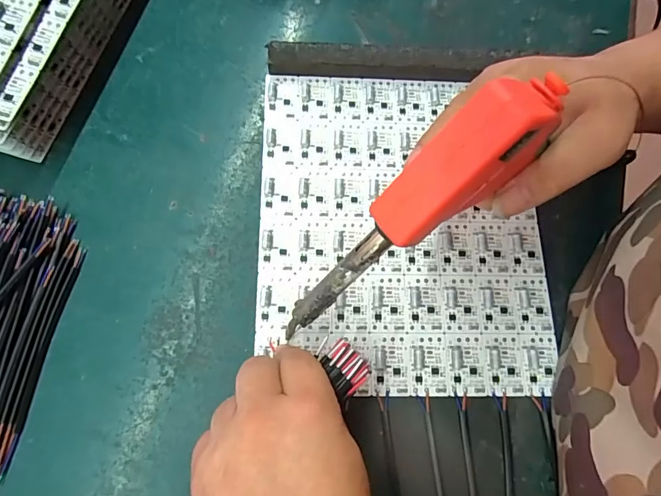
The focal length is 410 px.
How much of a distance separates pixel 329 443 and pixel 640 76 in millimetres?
252

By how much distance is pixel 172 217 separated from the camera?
295 millimetres

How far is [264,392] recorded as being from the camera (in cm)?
20.1

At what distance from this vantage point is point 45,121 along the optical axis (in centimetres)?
29.9

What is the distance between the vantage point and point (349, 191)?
0.31 m

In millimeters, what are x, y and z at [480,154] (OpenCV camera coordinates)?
(61, -38, 171)

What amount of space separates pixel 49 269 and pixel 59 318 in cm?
3.3

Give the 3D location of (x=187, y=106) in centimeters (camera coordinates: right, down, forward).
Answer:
(-11.2, -11.0, 31.8)

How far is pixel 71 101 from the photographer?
31.6 cm

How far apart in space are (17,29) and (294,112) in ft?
0.63

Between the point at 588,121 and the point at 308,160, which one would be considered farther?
the point at 308,160

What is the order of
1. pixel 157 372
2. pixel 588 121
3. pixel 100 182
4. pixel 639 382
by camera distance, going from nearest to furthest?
1. pixel 639 382
2. pixel 588 121
3. pixel 157 372
4. pixel 100 182

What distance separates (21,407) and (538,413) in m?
0.33

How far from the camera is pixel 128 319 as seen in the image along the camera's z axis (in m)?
0.28

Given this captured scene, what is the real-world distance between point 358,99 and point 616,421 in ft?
0.85

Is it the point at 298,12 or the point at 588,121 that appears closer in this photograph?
the point at 588,121

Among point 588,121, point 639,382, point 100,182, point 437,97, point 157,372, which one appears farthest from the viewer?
point 437,97

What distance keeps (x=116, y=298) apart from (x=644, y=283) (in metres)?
0.30

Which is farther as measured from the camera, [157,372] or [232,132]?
[232,132]

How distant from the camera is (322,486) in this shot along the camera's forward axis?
17.6 centimetres

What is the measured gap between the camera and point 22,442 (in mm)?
250

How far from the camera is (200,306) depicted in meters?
0.28

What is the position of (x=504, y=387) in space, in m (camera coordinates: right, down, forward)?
(0.115, 0.092, 0.279)
